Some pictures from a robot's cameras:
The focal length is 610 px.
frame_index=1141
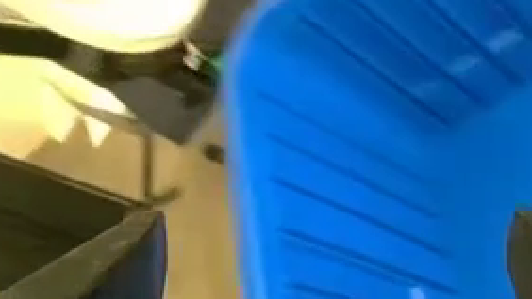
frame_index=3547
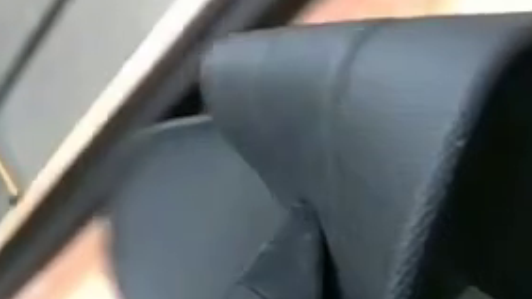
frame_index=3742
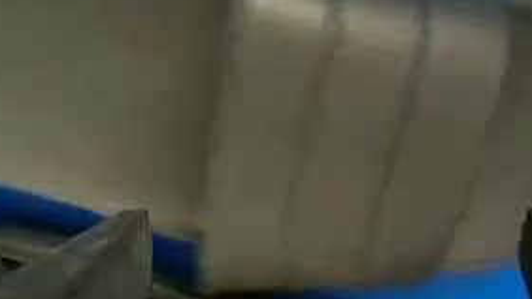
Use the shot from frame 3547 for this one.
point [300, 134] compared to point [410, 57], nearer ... point [410, 57]
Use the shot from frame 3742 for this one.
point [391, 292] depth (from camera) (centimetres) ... 22
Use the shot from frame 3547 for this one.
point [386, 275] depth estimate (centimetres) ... 8
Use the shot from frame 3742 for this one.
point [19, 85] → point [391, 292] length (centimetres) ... 14
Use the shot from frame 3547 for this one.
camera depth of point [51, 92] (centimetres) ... 223
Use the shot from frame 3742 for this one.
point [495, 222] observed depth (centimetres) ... 18
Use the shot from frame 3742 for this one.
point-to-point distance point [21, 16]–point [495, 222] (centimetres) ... 16
